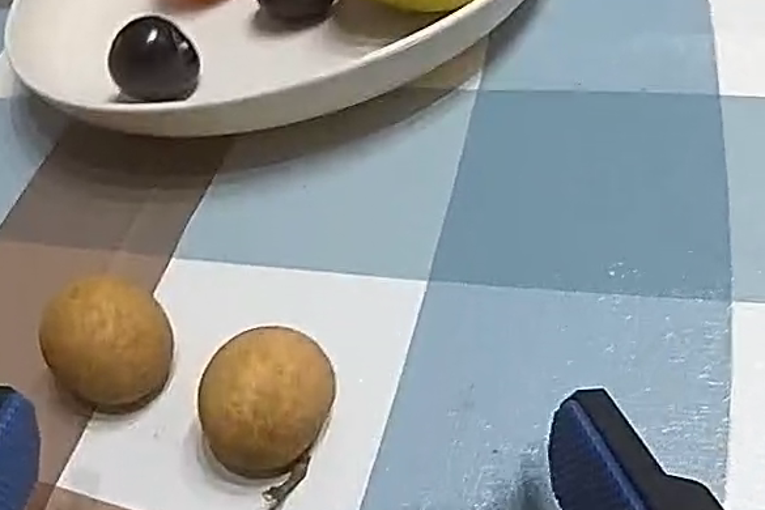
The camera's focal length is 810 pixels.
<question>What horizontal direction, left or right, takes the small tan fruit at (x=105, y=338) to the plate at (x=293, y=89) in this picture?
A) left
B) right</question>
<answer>B</answer>
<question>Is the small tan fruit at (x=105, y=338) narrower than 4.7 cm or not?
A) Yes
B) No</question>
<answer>A</answer>
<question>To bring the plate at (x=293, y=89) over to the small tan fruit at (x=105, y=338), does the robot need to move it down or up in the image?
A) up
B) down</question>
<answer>B</answer>
